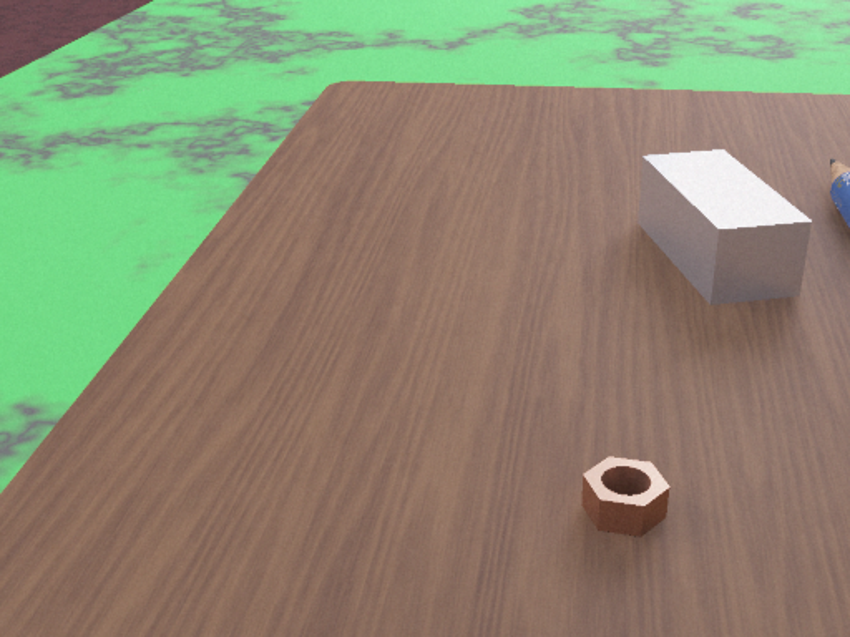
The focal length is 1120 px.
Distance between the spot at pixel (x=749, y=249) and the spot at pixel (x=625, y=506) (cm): 12.0
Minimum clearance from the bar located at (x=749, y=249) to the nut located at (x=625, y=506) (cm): 9.7
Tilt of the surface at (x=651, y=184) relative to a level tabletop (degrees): 90
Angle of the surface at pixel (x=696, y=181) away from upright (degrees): 90
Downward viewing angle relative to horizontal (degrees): 28
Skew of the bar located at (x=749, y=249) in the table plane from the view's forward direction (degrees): 10
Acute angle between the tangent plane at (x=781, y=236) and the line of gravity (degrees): 0
